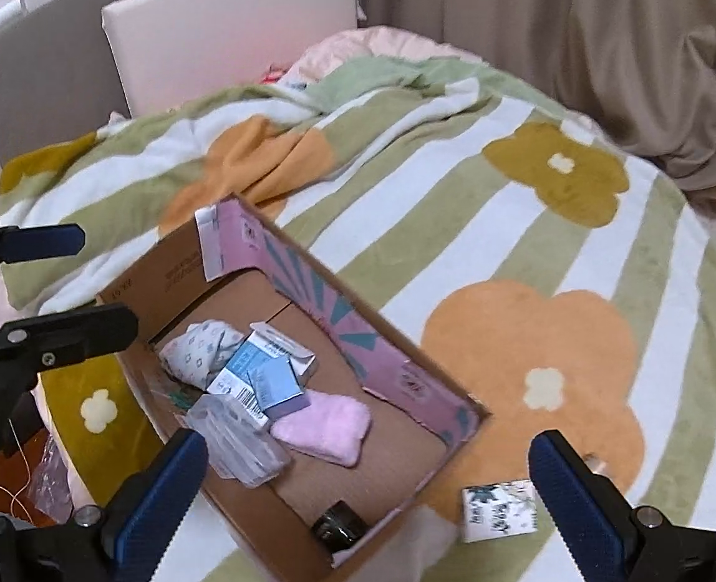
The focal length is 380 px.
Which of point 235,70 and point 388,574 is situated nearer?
point 388,574

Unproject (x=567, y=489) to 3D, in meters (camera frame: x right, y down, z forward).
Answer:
(0.052, 0.048, 0.076)

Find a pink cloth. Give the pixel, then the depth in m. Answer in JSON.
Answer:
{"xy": [324, 430], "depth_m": 0.286}

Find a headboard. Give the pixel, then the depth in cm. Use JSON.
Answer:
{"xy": [227, 18], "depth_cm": 68.4}

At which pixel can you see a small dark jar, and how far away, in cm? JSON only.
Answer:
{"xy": [337, 523], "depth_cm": 24.8}

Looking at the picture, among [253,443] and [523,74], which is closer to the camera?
[253,443]

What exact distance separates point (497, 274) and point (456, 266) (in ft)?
0.16

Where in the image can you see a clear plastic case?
(239,442)

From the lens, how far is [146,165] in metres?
0.45

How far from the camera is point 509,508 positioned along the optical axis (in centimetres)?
25.6

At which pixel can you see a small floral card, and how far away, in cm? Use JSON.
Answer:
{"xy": [496, 511], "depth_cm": 25.6}

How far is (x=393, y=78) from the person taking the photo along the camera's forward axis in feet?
2.08

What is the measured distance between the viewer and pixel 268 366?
0.973ft

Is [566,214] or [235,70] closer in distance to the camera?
[566,214]

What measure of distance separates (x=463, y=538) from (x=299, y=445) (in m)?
0.16

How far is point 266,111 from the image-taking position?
1.700ft

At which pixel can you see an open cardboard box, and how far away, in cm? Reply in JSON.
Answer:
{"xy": [265, 530], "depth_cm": 20.7}

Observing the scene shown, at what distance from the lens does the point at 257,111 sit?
1.684 feet

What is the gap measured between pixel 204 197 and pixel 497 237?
382 millimetres

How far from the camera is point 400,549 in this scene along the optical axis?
259 mm

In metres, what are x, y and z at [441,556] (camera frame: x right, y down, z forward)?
(0.068, 0.214, 0.253)

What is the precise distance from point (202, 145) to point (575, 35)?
2.573 ft

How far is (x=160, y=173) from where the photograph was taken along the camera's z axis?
1.485 ft
